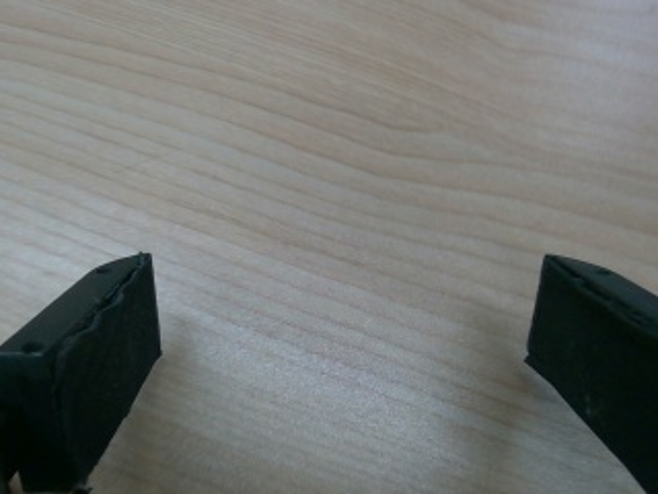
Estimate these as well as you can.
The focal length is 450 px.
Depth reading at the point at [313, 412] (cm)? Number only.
9.8
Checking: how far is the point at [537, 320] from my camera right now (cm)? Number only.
8.8
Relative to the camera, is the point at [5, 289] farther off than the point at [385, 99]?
no
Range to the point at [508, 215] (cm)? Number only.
12.7
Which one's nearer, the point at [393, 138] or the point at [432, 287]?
point at [432, 287]
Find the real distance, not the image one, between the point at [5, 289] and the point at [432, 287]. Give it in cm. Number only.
10.5
